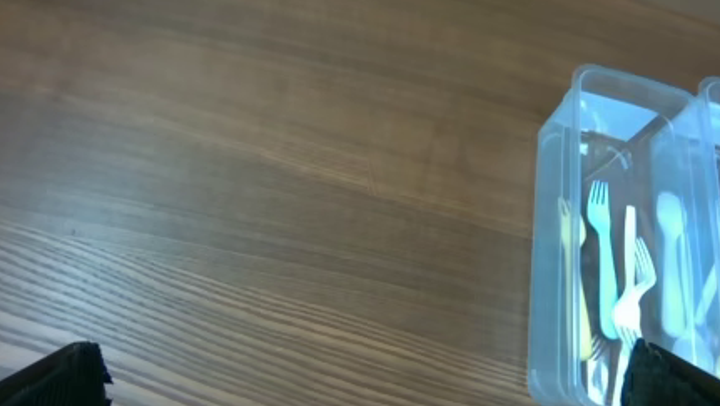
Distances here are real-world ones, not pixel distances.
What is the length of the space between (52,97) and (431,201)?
0.379 meters

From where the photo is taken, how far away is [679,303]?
528 millimetres

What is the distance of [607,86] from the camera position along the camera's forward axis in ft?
1.737

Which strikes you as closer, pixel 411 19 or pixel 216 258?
pixel 216 258

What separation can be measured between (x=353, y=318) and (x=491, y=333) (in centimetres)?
12.7

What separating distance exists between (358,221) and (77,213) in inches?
9.78

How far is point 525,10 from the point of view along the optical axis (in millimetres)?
664

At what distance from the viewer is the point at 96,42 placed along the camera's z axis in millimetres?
547

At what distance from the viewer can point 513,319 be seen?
502mm

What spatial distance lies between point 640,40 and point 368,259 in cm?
47.1

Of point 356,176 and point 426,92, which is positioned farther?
point 426,92

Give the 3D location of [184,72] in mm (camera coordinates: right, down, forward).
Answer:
(-179, -133, 549)

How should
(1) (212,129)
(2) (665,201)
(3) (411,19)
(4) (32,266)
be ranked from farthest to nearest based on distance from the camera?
(3) (411,19) → (2) (665,201) → (1) (212,129) → (4) (32,266)

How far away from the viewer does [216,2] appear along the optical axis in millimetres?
592

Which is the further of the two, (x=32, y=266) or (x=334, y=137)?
(x=334, y=137)

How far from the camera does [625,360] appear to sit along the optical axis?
1.635 feet

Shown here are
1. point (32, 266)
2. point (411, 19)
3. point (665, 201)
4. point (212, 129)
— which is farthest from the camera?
point (411, 19)

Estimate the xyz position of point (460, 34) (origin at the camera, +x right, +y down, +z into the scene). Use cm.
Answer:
(11.9, -20.0, 63.1)

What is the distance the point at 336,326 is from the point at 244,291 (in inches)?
3.34

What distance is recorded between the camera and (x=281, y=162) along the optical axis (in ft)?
1.731

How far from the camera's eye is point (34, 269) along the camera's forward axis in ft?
1.485

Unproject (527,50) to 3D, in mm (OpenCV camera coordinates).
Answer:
(200, -182, 638)

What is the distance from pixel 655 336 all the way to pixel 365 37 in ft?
1.398
